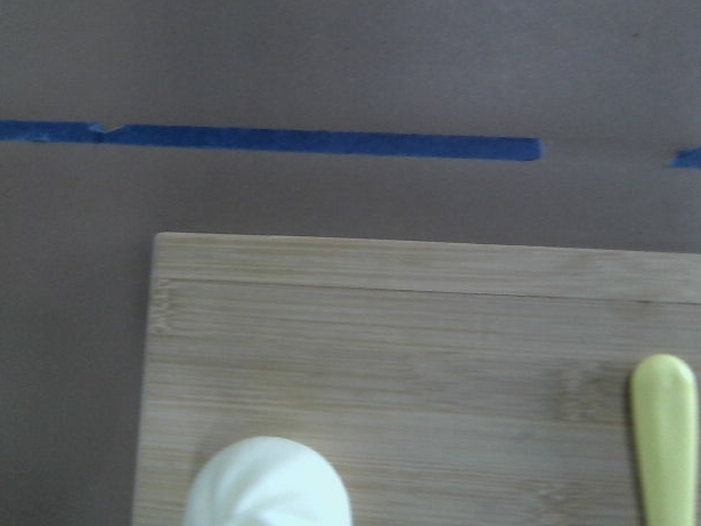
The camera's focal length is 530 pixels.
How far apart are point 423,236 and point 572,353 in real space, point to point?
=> ~75 millimetres
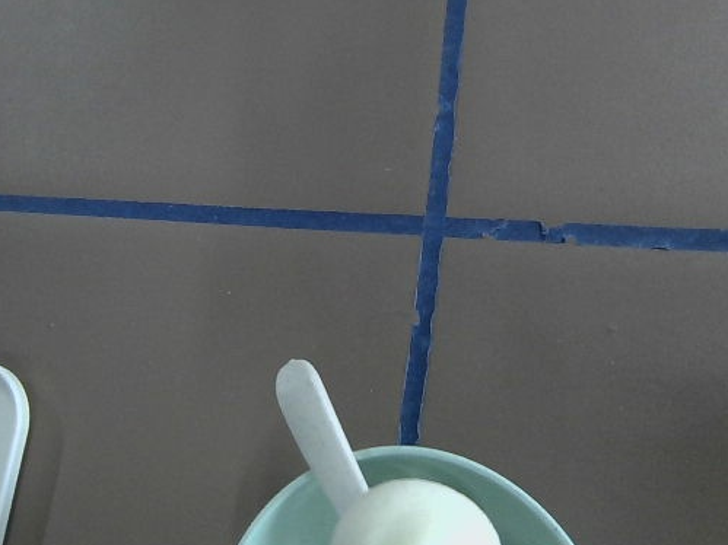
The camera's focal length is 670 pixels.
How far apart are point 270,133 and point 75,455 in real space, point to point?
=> ~192 millimetres
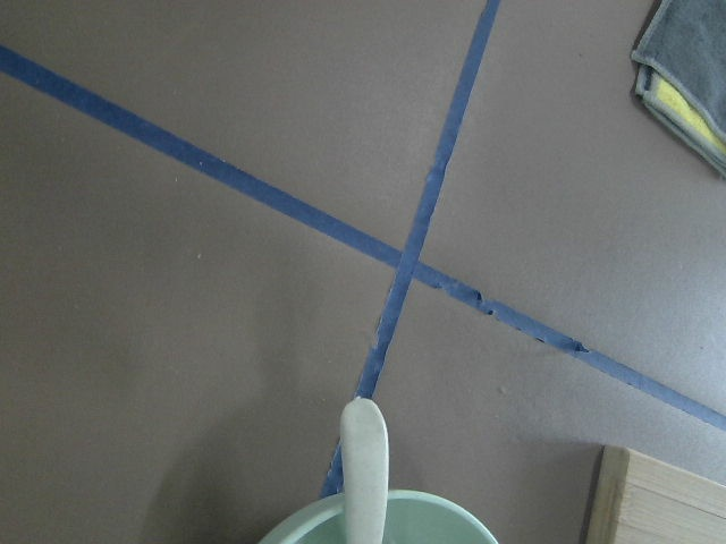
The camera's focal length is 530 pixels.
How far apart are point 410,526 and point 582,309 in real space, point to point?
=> ~179 millimetres
